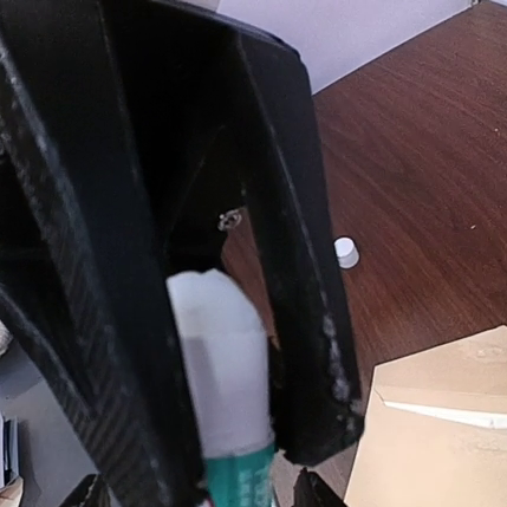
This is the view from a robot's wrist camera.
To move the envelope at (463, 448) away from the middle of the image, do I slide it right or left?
Right
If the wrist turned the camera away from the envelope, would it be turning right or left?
Left
